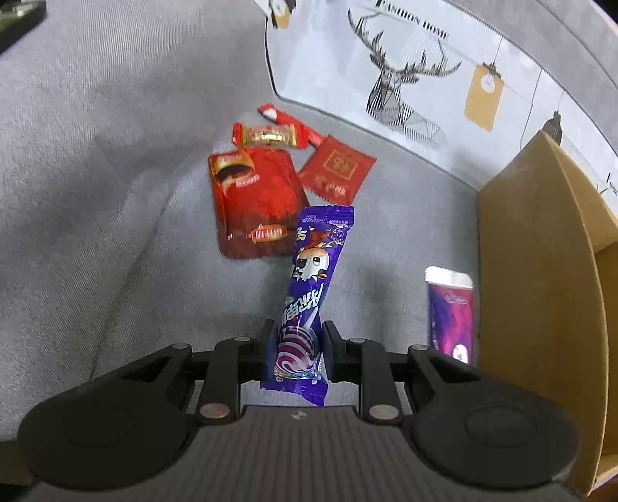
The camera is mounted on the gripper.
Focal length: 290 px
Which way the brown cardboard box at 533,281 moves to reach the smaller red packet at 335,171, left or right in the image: left.
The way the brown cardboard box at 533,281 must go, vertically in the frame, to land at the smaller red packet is up.
